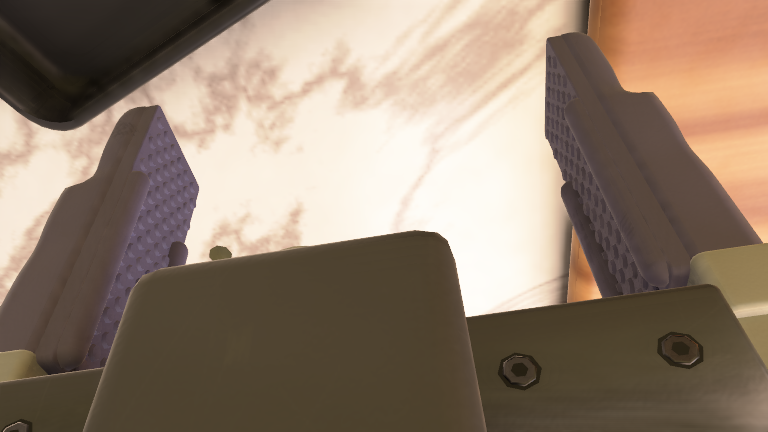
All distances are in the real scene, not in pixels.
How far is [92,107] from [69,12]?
0.034m

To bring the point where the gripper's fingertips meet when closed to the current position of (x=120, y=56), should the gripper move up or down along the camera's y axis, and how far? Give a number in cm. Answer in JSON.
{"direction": "up", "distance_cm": 3.4}

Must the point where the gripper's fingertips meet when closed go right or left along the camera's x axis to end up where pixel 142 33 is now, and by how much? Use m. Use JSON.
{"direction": "left", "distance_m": 0.080}

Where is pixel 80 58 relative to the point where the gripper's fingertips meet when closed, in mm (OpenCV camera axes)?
(-107, -34, 70)

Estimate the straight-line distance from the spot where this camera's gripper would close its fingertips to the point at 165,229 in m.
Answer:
0.055

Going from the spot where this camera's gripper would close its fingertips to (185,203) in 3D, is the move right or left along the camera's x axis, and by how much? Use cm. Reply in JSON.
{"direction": "left", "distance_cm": 4.5}

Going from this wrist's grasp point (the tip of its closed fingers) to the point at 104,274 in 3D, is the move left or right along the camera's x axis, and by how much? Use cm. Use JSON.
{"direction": "left", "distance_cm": 4.4}

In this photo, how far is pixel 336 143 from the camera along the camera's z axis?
27.5 cm

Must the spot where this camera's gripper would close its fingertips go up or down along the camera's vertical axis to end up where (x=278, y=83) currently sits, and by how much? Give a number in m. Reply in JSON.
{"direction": "up", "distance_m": 0.030}

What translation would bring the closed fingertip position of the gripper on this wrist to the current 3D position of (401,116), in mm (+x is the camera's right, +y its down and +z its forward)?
(14, -19, 110)

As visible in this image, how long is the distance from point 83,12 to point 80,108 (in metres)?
0.033

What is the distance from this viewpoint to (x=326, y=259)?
5.6 cm

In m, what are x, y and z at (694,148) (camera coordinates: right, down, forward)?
(0.131, -0.028, 0.255)

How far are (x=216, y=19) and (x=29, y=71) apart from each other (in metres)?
0.085

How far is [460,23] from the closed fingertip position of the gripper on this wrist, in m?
0.103

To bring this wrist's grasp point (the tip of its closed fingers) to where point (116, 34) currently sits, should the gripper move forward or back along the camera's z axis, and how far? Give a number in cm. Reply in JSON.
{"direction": "forward", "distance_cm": 6.3}

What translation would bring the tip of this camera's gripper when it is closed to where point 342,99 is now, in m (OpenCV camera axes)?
(-0.011, -0.025, 0.103)

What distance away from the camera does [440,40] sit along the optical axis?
242mm

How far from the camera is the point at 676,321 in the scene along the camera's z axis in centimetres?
7.0

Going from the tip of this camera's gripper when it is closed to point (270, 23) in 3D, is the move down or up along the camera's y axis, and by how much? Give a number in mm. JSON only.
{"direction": "up", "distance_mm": 49}
